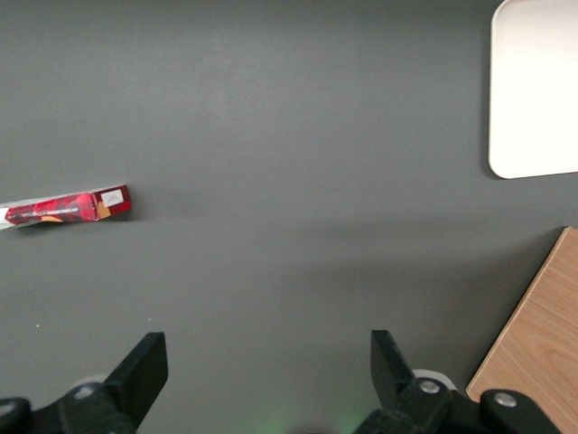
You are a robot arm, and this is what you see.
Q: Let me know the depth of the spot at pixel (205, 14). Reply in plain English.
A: The distance from the camera to the spot at pixel (205, 14) comes out to 51.8 centimetres.
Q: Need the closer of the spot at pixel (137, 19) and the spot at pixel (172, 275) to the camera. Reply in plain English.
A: In the comparison between the spot at pixel (137, 19) and the spot at pixel (172, 275), the closer to the camera is the spot at pixel (137, 19).
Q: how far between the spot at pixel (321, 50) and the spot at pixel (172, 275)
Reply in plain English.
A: Going straight from the spot at pixel (321, 50) to the spot at pixel (172, 275) covers 44.7 centimetres.
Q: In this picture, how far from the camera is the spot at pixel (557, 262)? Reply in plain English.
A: The distance from the camera to the spot at pixel (557, 262) comes out to 57.1 centimetres.
